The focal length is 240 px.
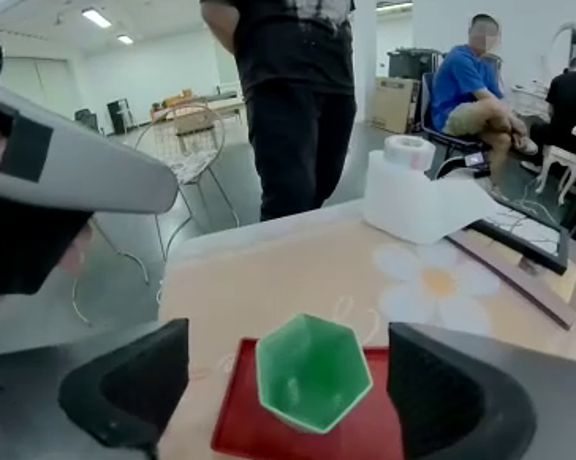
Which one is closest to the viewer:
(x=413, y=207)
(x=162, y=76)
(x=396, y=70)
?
(x=413, y=207)

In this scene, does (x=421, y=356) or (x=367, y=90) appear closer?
(x=421, y=356)

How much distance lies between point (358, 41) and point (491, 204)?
321.1cm

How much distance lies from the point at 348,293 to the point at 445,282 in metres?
0.126

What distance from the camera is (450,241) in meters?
0.321

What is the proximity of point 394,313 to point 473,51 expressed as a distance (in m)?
1.712

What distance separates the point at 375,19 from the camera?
2.222 m

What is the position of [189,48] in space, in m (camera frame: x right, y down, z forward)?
(-1.944, -3.499, 3.654)

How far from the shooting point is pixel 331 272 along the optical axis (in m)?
0.303

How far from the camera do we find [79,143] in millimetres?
60

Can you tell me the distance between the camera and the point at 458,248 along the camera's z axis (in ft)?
1.010

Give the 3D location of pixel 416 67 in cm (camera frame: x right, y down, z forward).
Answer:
(148.4, -181.4, 214.5)

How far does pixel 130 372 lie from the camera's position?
0.174ft

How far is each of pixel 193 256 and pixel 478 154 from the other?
1.420m

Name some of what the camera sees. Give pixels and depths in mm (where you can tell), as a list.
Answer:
- cup (315, 375): 174 mm
- tray (253, 432)

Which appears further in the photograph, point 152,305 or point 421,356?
point 152,305

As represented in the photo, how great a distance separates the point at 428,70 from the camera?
2.155m

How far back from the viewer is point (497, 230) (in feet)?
0.882
